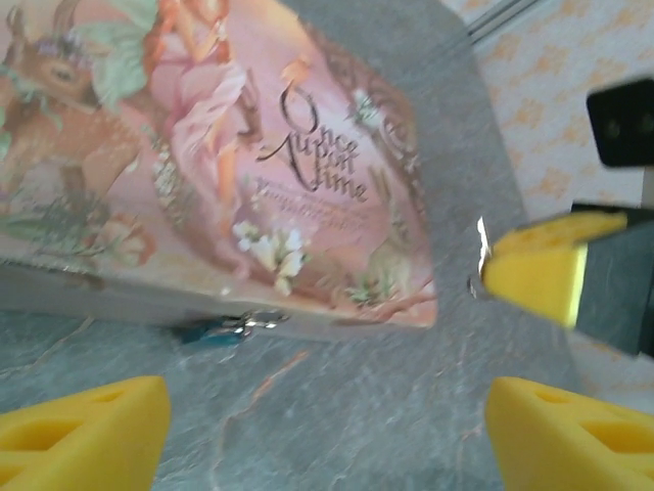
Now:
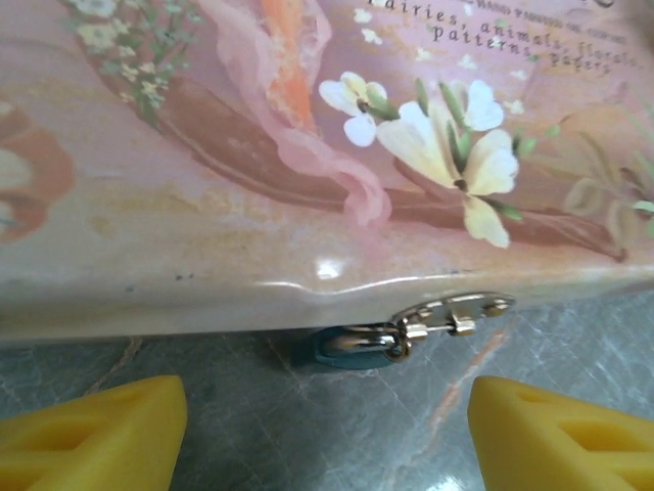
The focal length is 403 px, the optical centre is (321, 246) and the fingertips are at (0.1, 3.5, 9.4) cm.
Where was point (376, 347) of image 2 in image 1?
[233, 333]
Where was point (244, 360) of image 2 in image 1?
[151, 341]
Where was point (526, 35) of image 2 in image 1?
[321, 211]
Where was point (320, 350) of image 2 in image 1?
[204, 334]
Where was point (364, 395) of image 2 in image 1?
[217, 373]
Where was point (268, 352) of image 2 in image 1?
[166, 338]
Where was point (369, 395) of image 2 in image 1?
[220, 373]
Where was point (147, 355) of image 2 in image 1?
[95, 328]
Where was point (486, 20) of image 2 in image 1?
[305, 203]
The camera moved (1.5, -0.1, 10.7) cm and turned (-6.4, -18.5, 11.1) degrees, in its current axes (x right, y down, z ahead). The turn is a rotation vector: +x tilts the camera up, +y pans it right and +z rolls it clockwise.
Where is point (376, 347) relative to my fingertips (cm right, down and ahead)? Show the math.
In image 1: (233, 333)
Lens distortion: small
Without the rotation = (233, 333) rotated by (6.4, 18.5, -11.1) degrees = (378, 288)
Shift in y = 288 - 347 = -59 px
Pixels from centre = 288 - 246 = 42 px
Depth = (focal length * move down - pixels from centre * move ahead) / shift = (403 * (-0.1) - 42 * 10.7) / (-59) = (-40.3 - 449.4) / (-59) = -489.7 / (-59) = 8.3 cm
Right of the camera = (x - centre x) * depth / focal length = (376 - 321) * 8.3 / 403 = 1.1 cm
Down from the camera = (y - centre y) * depth / focal length = (347 - 246) * 8.3 / 403 = 2.1 cm
From the fingertips = (right, down, depth) - fingertips = (1.1, 2.1, 8.3) - (0.1, 3.5, 9.4) = (1.0, -1.4, -1.1) cm
If I closed now, would that point be between the fingertips? maybe
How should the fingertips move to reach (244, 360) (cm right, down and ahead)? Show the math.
In image 1: (151, 341)
Lens distortion: small
Without the rotation = (151, 341) rotated by (6.4, 18.5, -11.1) degrees = (306, 306)
Shift in x = 306 - 244 = 62 px
Pixels from centre = 306 - 321 = -15 px
Depth = (focal length * move right - pixels from centre * move ahead) / shift = (403 * 1.5 - (-15) * 10.7) / 62 = (604.5 - (-160.5)) / 62 = 765 / 62 = 12.3 cm
Right of the camera = (x - centre x) * depth / focal length = (244 - 321) * 12.3 / 403 = -2.4 cm
Down from the camera = (y - centre y) * depth / focal length = (360 - 246) * 12.3 / 403 = 3.5 cm
From the fingertips = (right, down, depth) - fingertips = (-2.4, 3.5, 12.3) - (0.1, 3.5, 9.4) = (-2.5, 0.0, 2.9) cm
If I closed now, would that point be between the fingertips? no
